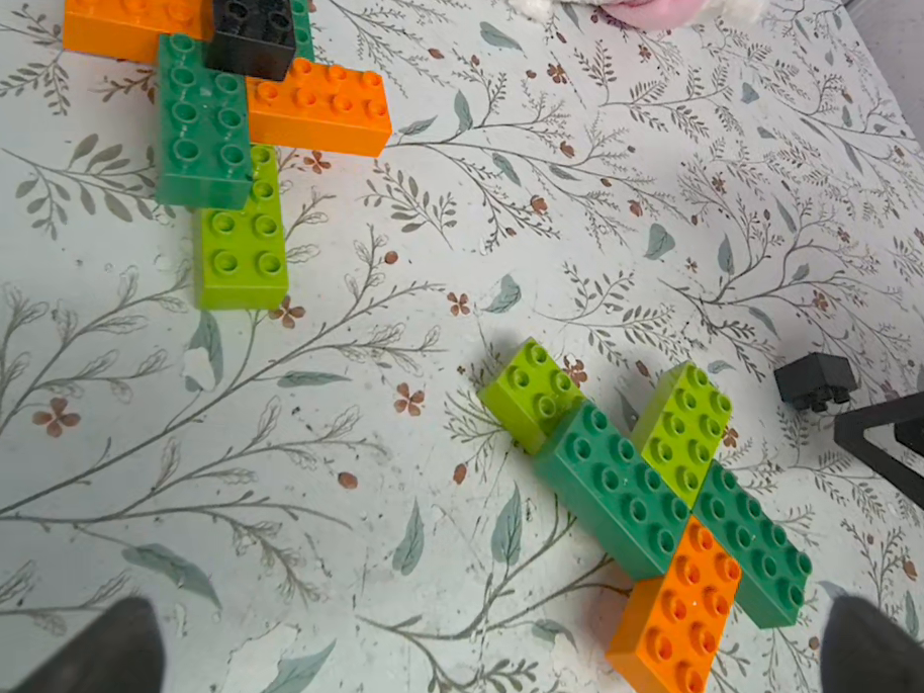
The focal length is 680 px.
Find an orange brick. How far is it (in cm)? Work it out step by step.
Location: (665, 642)
Endpoints: (630, 599), (721, 638)
Size in the image = sqrt((721 - 630)^2 + (638 - 599)^2) = 99 px
Physical size: about 3.8 cm
Depth = focal length * physical size / size in the image = 680 * 3.8 / 99 = 26.1 cm
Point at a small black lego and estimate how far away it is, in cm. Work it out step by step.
Location: (814, 381)
Endpoints: (781, 398), (852, 367)
Size in the image = sqrt((852 - 781)^2 + (398 - 367)^2) = 77 px
Physical size: about 4.6 cm
Depth = focal length * physical size / size in the image = 680 * 4.6 / 77 = 40.6 cm
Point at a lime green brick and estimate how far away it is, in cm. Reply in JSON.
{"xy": [241, 275], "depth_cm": 26.1}
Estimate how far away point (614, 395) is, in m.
0.353
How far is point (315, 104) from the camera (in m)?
0.295
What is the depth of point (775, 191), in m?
0.527
